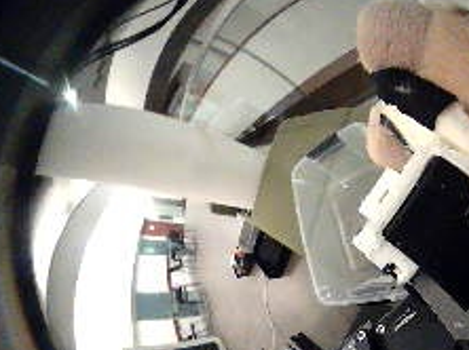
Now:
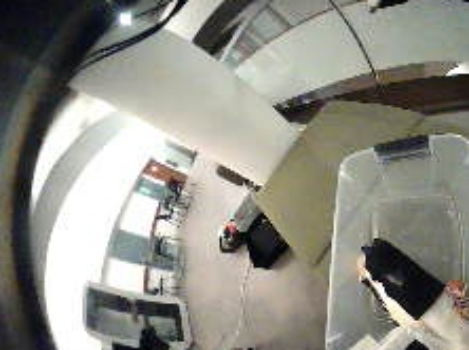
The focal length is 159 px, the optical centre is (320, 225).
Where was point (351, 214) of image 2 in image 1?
[311, 204]
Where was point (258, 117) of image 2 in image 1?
[229, 154]
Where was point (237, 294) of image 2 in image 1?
[263, 310]
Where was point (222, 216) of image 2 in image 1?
[229, 248]
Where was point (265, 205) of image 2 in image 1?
[260, 223]
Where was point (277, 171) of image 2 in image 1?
[259, 192]
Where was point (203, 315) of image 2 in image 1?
[240, 341]
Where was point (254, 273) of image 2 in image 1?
[271, 285]
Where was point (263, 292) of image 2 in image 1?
[283, 299]
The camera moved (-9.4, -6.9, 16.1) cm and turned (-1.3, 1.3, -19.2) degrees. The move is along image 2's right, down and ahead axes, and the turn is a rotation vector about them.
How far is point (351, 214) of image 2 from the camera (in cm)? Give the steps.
Match in image 1: (311, 204)
Lens distortion: small
Without the rotation = (311, 204) rotated by (1.3, -1.3, 19.2) degrees = (315, 198)
Shift in x = 315 - 351 = -36 px
Pixels from centre = 315 - 320 = -5 px
Depth = (focal length × move right - pixels from centre × move ahead) / shift = (159 × (-9.4) - (-5) × 16.1) / (-36) = (-1494.6 - (-80.5)) / (-36) = -1414.1 / (-36) = 39.3 cm
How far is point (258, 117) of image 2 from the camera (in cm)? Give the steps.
Match in image 1: (229, 154)
Lens distortion: too large to triangulate
Depth by eye ≈ 80.6 cm
